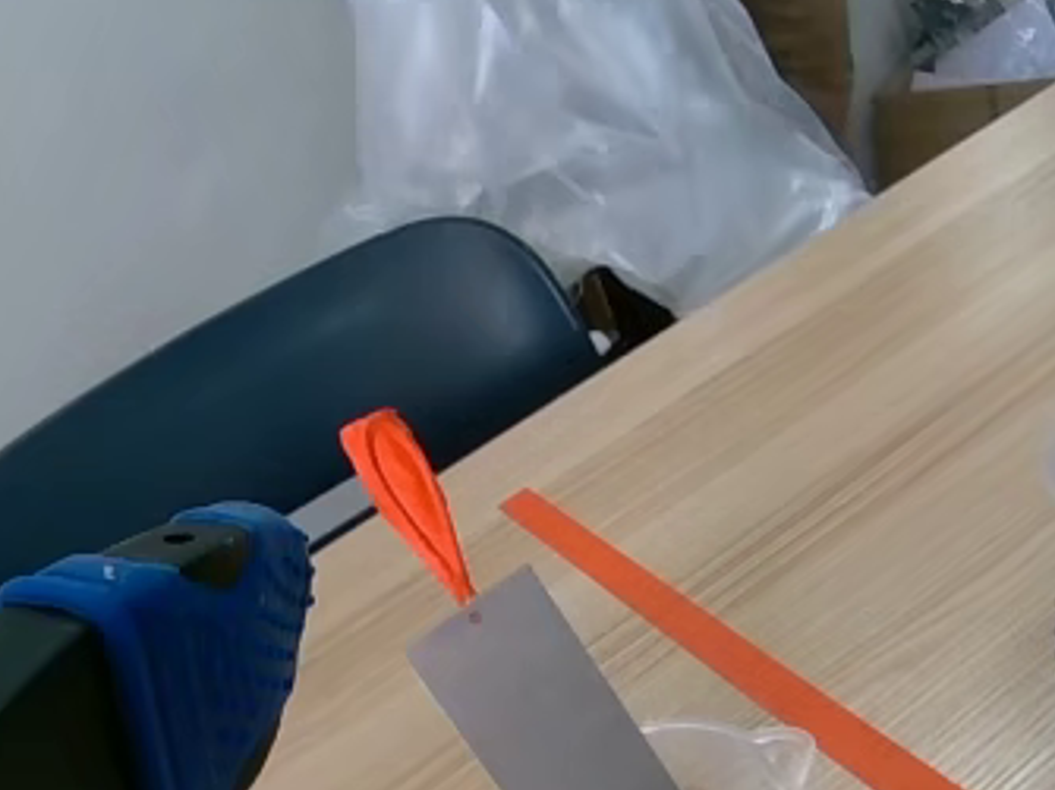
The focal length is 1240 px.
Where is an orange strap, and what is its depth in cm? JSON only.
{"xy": [385, 454], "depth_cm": 33.4}
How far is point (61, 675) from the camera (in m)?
0.092
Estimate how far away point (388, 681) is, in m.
0.565
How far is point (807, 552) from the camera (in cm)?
53.4
